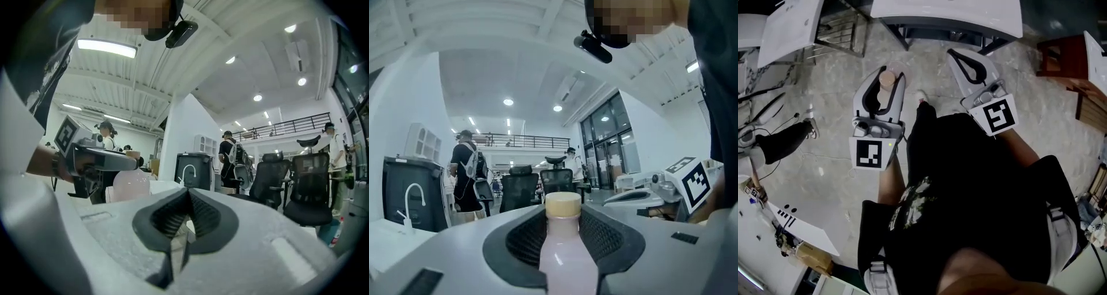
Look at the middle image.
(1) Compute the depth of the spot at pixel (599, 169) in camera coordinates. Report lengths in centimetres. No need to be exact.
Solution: 611 centimetres
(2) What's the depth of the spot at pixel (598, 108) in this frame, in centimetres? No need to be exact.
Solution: 642 centimetres
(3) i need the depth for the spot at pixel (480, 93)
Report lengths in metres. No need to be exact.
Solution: 5.56 metres
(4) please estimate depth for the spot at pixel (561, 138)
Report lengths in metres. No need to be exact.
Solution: 8.61 metres
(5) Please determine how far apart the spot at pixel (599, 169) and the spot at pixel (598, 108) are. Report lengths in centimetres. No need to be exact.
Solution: 385 centimetres
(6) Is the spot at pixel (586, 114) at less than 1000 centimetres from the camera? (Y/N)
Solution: Y
